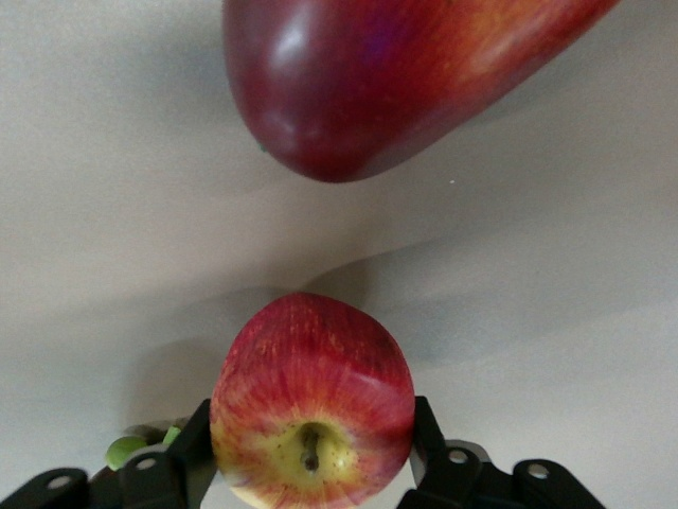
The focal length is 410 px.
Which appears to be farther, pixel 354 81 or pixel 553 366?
pixel 553 366

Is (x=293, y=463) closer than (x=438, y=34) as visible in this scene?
No

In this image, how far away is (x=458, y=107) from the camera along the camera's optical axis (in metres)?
0.083

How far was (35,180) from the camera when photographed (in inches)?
5.59

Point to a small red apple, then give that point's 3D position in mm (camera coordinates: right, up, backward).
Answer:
(314,391), at (-9, -40, -124)

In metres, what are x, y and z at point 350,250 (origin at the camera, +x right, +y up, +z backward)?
(0.003, 0.003, -0.162)

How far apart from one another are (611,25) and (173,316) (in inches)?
7.45

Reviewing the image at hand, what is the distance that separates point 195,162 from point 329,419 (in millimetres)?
96

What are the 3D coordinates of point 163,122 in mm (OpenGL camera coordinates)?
(-58, 44, -133)

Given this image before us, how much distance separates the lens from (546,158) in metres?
0.142

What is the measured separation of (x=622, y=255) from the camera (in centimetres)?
16.6

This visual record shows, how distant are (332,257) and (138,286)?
8.2 cm

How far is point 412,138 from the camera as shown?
0.089 m

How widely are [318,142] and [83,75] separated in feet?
0.289

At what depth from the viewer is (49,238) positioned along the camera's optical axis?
15.5 centimetres

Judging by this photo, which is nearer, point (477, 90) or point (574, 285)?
point (477, 90)

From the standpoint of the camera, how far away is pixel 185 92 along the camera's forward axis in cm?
12.8

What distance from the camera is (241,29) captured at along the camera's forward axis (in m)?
0.078
